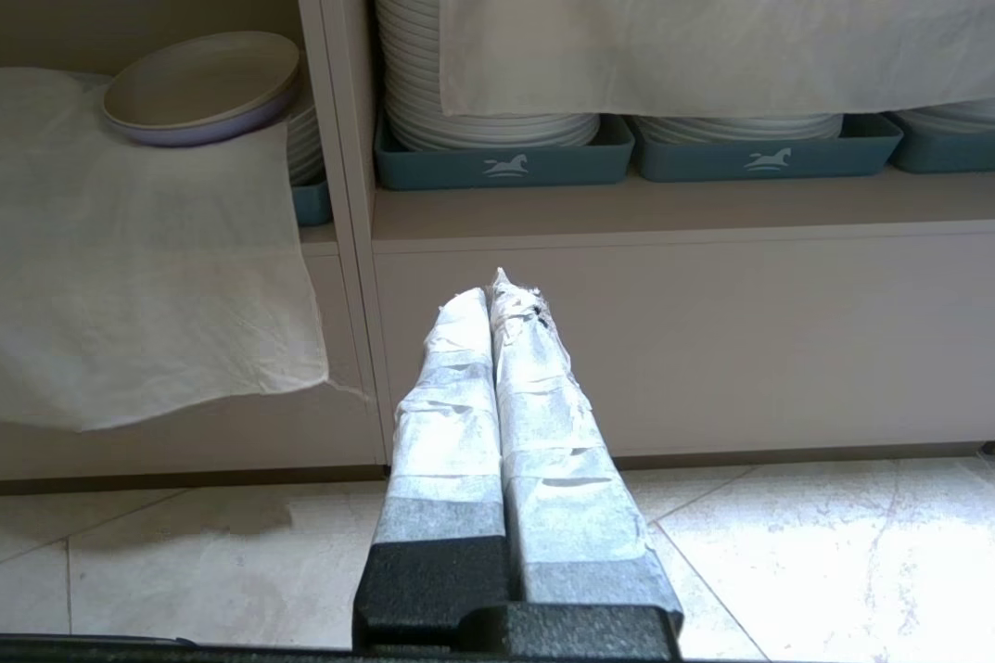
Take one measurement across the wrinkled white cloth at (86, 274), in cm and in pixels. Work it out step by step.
True size: about 38.1 cm
Edges: (86, 77), (86, 429)
Apparent size = 429 - 77 = 352 px
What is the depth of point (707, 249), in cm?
55.7
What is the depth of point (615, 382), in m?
0.678
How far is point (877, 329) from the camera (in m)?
0.636
